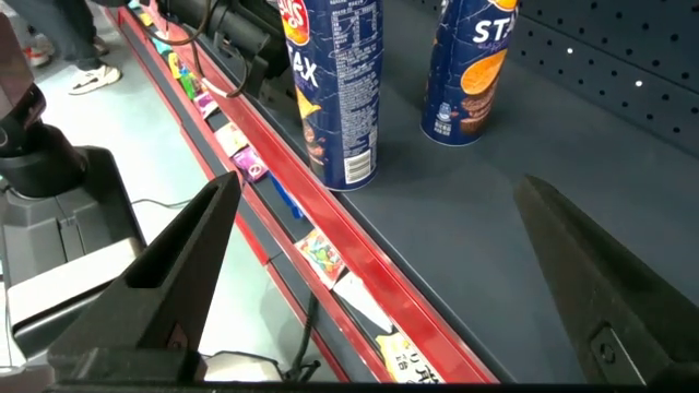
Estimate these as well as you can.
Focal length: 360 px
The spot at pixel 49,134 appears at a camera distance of 43.3 cm.
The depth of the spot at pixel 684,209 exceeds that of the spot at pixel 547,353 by 6.2 cm.
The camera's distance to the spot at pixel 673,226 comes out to 27.7 cm.
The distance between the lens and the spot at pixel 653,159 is 31.8 cm.
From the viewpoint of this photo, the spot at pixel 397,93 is 39.3 cm away.
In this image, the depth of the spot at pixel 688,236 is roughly 27.1 cm.
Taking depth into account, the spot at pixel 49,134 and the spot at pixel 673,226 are 64.3 cm apart.
